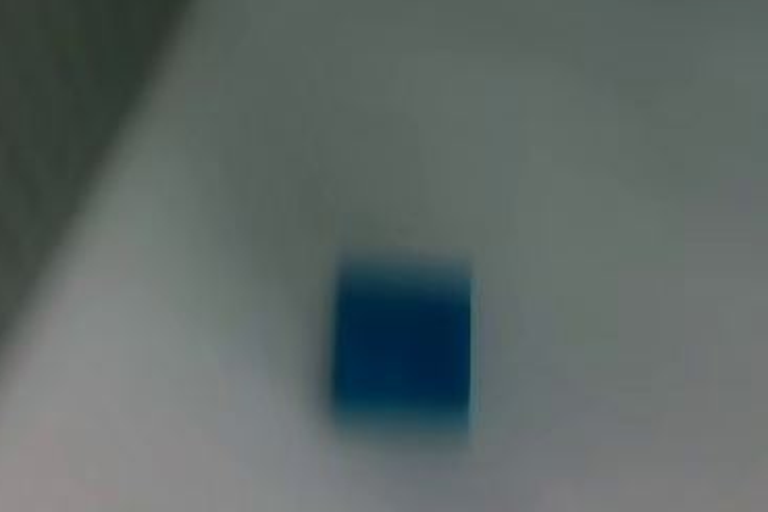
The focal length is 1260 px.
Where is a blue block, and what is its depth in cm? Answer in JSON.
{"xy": [400, 342], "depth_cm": 30.3}
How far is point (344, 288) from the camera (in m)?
0.32
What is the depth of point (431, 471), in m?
0.30
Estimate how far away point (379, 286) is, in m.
0.32
